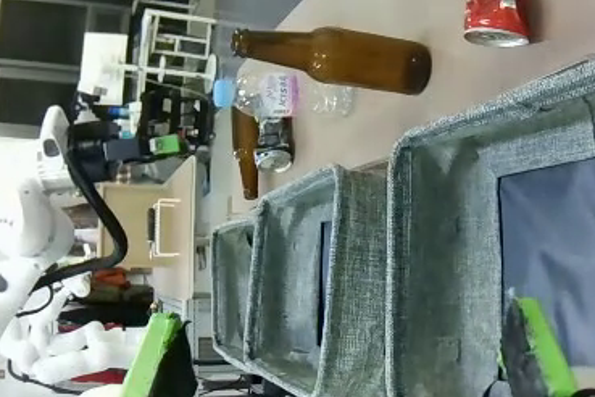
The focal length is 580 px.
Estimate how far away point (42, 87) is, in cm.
489.5
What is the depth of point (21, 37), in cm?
485.9
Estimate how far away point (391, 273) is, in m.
0.43
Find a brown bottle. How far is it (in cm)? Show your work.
Location: (337, 55)
Edges: (327, 83), (335, 28)
Apparent size = √((335 - 327)² + (83 - 28)²) = 56 px
True size ≈ 5.1 cm
Depth = focal length · true size / apparent size = 580 · 5.1 / 56 = 52.8 cm
